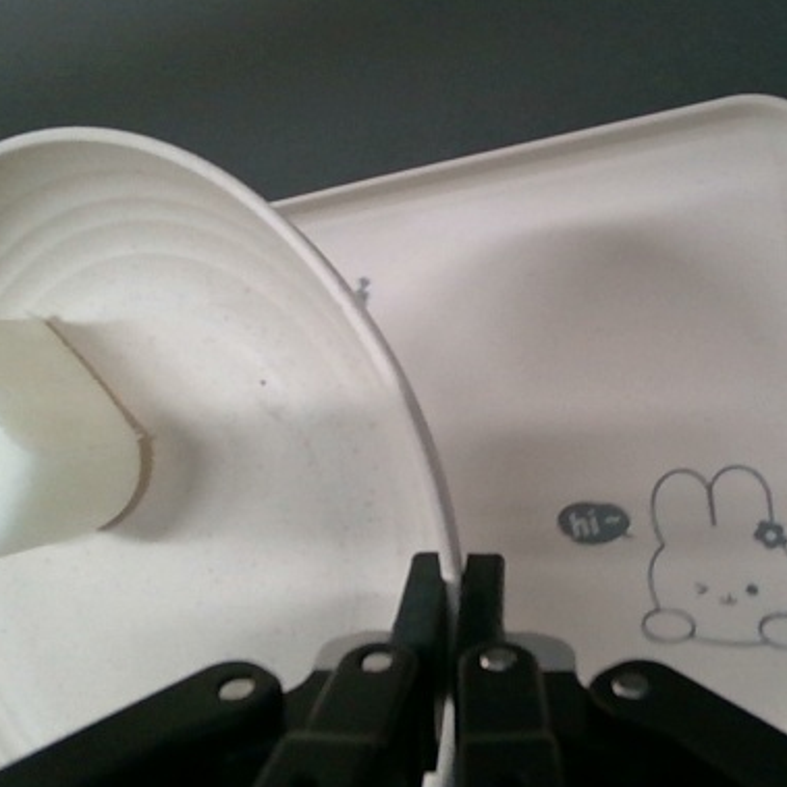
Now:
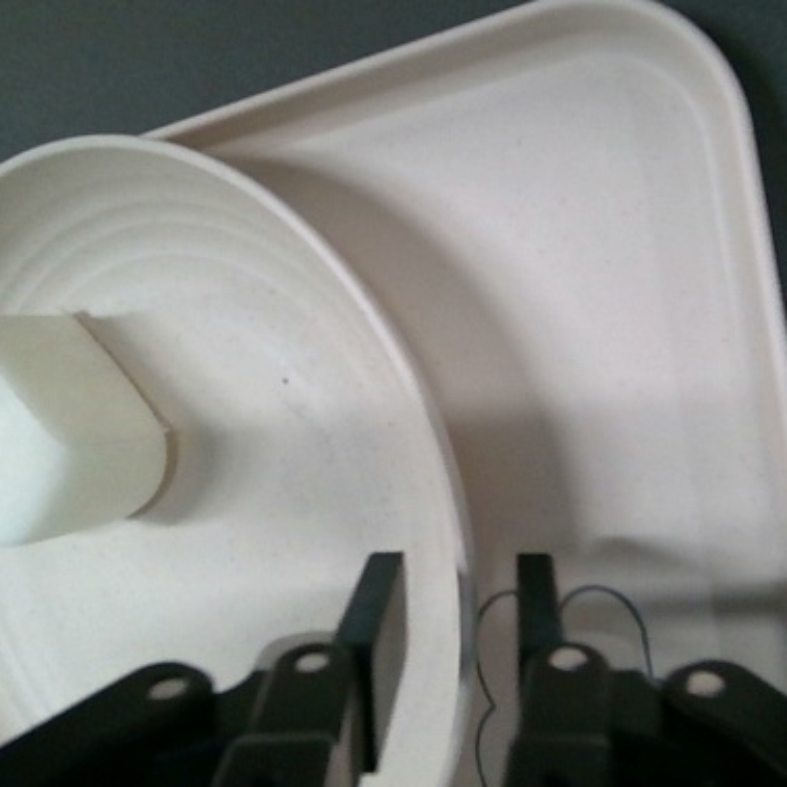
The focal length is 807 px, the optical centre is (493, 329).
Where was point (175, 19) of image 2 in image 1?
[446, 89]
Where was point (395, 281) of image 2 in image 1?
[604, 273]
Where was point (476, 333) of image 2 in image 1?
[659, 308]
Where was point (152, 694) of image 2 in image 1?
on the gripper
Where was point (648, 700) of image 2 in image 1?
on the gripper
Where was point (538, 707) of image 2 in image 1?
on the gripper
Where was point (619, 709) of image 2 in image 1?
on the gripper
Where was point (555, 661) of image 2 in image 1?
on the gripper
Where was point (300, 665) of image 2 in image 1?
on the gripper
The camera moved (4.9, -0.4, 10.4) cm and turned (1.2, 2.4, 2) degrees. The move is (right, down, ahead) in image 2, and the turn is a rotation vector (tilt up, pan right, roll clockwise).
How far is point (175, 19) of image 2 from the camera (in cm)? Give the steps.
Same point in image 1: (446, 89)
Lens distortion: small
With the camera's turn undone = (446, 89) rotated by (-1.2, -2.4, -2) degrees = (404, 109)
Disparity in x = 404 - 175 = 229 px
Pixels from centre = 404 - 493 = -89 px
Depth = (focal length * move right - pixels from centre * move ahead) / disparity = (807 * 4.9 - (-89) * 10.4) / 229 = (3954.3 - (-925.6)) / 229 = 4879.9 / 229 = 21.3 cm
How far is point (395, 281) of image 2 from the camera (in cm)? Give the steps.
Same point in image 1: (604, 273)
Lens distortion: small
With the camera's turn undone = (604, 273) rotated by (-1.2, -2.4, -2) degrees = (568, 287)
Disparity in x = 568 - 395 = 173 px
Pixels from centre = 568 - 493 = 75 px
Depth = (focal length * move right - pixels from centre * move ahead) / disparity = (807 * 4.9 - 75 * 10.4) / 173 = (3954.3 - 780) / 173 = 3174.3 / 173 = 18.3 cm
